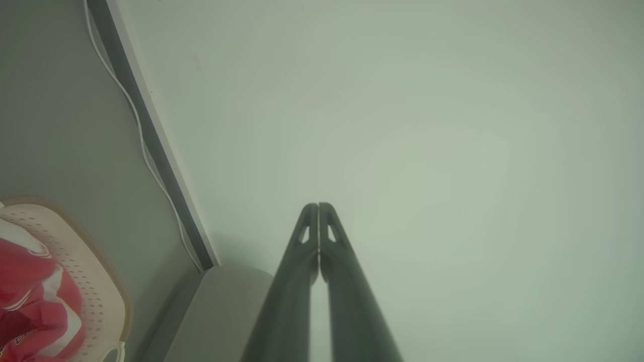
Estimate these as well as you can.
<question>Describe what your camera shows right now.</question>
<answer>A two-fingered gripper points toward a plain pale wall, with a white cable running along a dark strip and a cream container holding something red and white at the left edge.</answer>
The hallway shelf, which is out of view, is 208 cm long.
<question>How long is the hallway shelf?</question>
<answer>The hallway shelf is 208 cm long.</answer>
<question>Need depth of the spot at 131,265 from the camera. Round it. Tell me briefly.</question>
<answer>Maybe 61cm.</answer>
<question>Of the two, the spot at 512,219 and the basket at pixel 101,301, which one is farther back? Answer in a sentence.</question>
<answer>That would be the spot at 512,219.</answer>
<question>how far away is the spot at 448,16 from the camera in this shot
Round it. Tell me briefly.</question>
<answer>Roughly 51cm.</answer>
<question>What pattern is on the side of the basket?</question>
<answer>rows of small holes</answer>
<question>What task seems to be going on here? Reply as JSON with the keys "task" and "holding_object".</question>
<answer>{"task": "unclear; the gripper is near a basket with red and white contents", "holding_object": false}</answer>
